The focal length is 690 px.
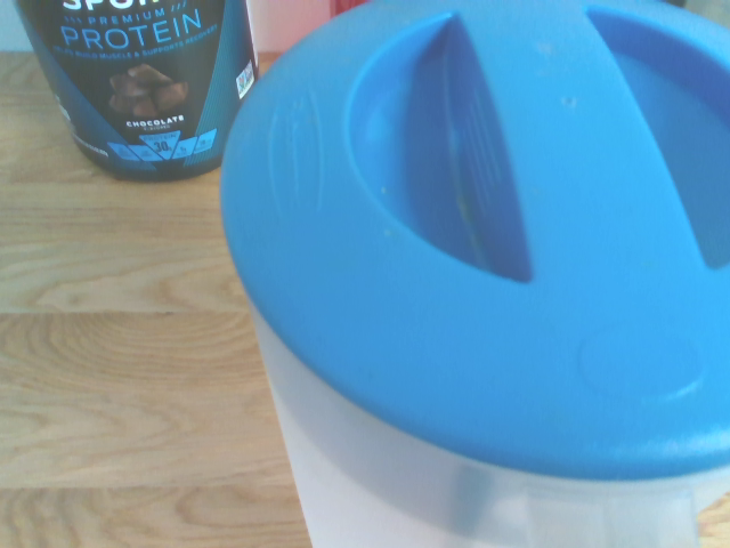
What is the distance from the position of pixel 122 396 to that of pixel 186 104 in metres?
0.172

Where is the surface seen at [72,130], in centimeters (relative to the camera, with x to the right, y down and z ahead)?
(-18.6, -8.7, 44.1)

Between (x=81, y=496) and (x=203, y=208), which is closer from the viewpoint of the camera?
(x=81, y=496)

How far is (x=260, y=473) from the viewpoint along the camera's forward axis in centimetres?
33.9

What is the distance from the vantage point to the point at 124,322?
389 millimetres

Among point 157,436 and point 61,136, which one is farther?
point 61,136

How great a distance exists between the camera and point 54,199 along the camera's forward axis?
0.442 meters

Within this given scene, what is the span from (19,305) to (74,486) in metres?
0.117

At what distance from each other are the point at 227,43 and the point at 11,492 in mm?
262

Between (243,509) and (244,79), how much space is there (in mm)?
253

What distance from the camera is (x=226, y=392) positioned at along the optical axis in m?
0.365

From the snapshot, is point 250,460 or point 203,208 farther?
point 203,208

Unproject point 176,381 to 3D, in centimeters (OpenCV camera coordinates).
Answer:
(-10.1, 6.1, 36.8)

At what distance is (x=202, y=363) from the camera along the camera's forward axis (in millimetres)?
374

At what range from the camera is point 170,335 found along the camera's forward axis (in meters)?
0.385

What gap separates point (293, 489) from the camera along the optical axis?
335 millimetres

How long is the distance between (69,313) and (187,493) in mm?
130

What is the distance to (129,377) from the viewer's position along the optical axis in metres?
0.369

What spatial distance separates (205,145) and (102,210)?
7.7 centimetres

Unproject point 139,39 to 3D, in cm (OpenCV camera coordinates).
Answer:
(-12.1, -12.2, 37.1)

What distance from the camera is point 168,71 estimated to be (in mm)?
391
